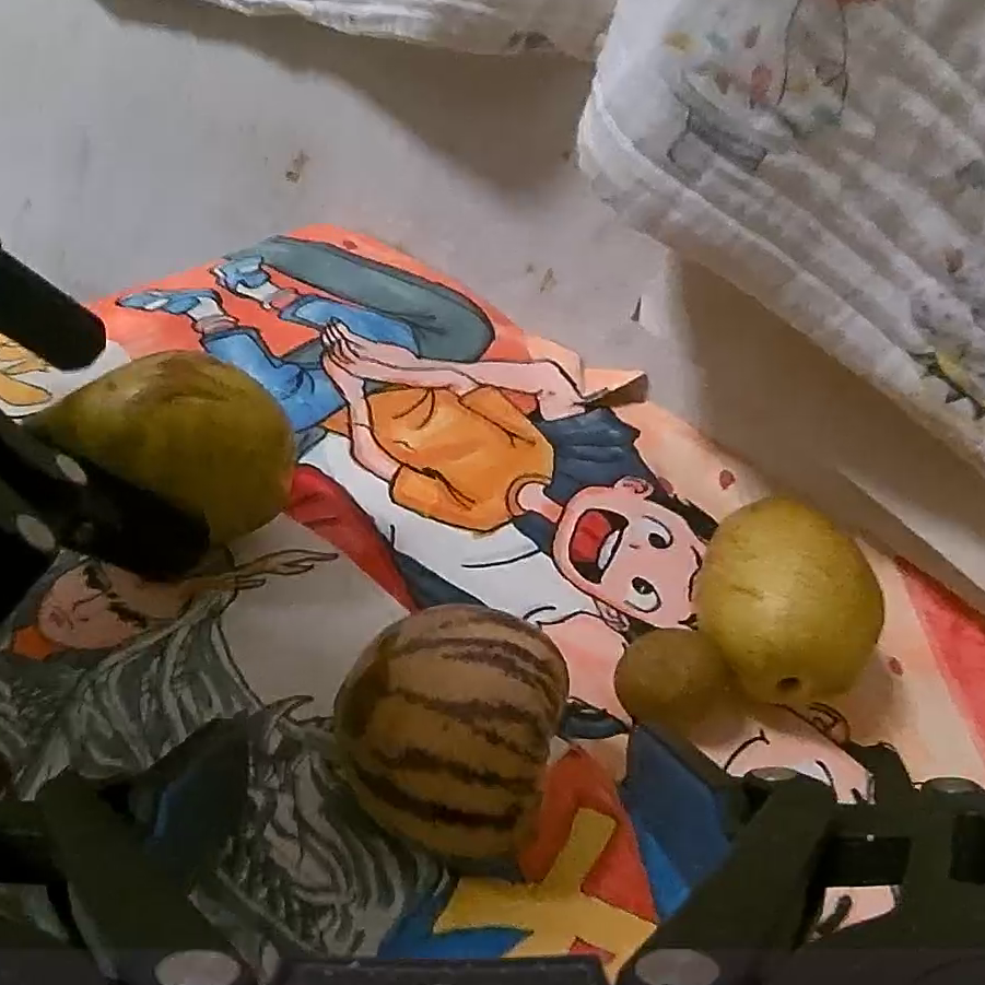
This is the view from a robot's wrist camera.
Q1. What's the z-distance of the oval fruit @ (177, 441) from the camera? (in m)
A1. 0.183 m

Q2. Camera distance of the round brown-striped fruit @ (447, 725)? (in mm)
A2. 146 mm

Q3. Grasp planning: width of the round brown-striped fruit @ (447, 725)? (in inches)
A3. 1.7 in

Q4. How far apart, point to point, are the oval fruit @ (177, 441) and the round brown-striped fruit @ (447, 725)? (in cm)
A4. 9.2 cm

